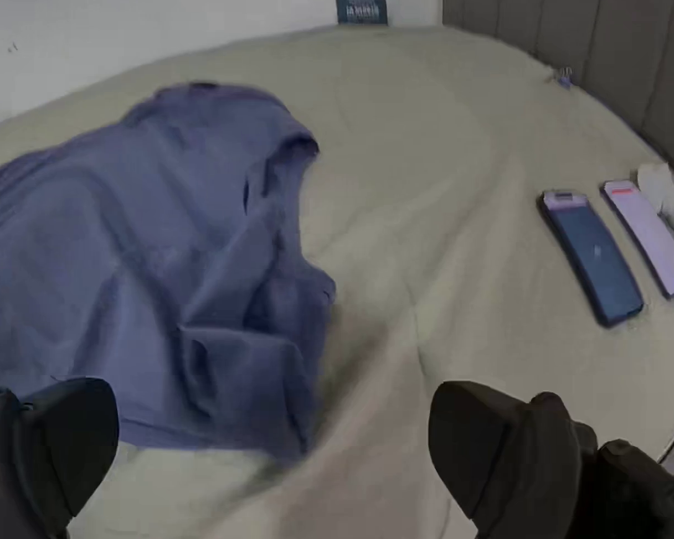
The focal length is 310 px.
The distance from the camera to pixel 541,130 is 35.1 cm.
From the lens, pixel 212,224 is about 25.8 cm away.
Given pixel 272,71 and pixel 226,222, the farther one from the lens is pixel 272,71.
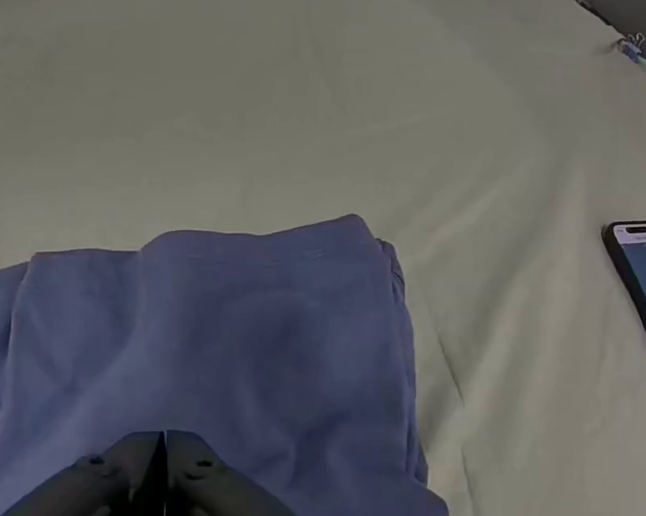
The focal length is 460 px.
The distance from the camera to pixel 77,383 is 15.8 cm.
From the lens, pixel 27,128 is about 30.7 cm away.
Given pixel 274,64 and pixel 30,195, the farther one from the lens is pixel 274,64.
